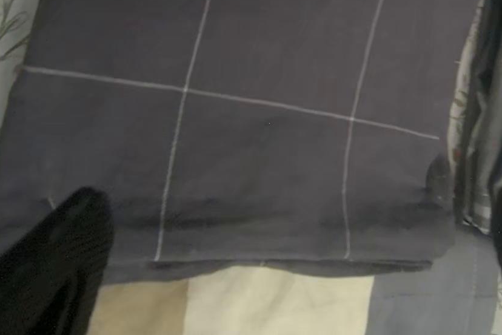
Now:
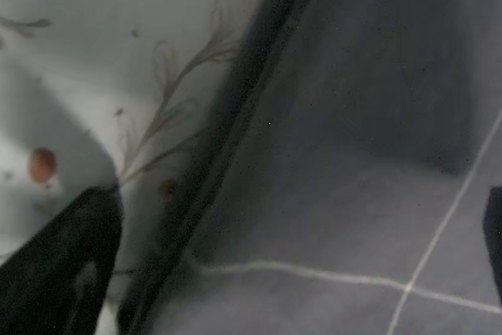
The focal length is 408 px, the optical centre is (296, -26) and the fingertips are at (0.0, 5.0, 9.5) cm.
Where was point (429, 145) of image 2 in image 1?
[168, 0]
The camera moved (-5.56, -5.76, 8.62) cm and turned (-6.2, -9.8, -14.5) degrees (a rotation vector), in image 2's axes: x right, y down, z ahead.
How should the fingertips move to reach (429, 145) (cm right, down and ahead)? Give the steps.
Match in image 1: (168, 0)
Lens distortion: small
Corrected for the turn = (168, 0) rotated by (6.2, 9.8, 14.5) degrees = (244, -67)
Parallax in y = -67 - 145 = -212 px
Pixels from centre = -67 - (-26) = -41 px
Depth = (focal length × move down - pixels from centre × move ahead) / parallax = (408 × (-5.76) - (-41) × 8.62) / (-212) = (-2350.08 - (-353.42)) / (-212) = -1996.66 / (-212) = 9.4 cm
Right of the camera ≈ 3.1 cm
Down from the camera ≈ 3.7 cm
Offset = (right, down, depth) - fingertips = (3.1, 3.7, 9.4) - (0.0, 5.0, 9.5) = (3.1, -1.3, -0.1) cm
Between the fingers? maybe
